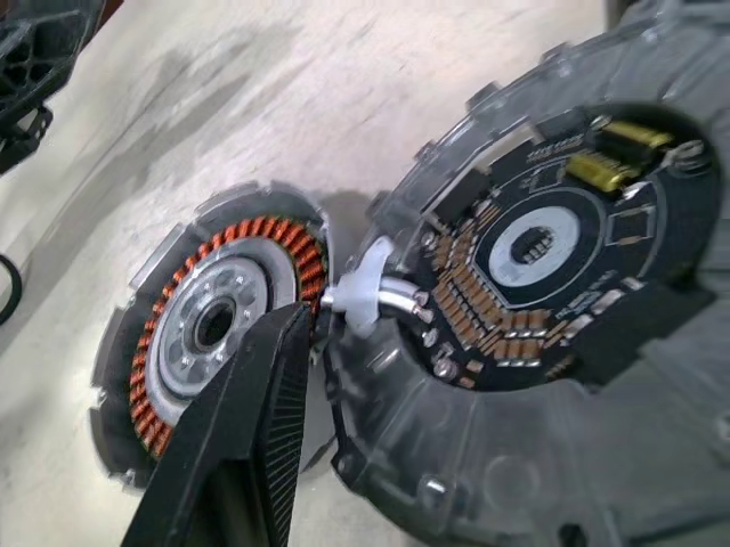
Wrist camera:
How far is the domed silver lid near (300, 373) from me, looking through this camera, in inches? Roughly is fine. Not in view
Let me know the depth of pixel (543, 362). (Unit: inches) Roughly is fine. Approximately 3 in
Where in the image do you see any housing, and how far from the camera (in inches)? (218, 331), 6 in
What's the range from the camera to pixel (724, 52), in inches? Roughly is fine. Approximately 3 in
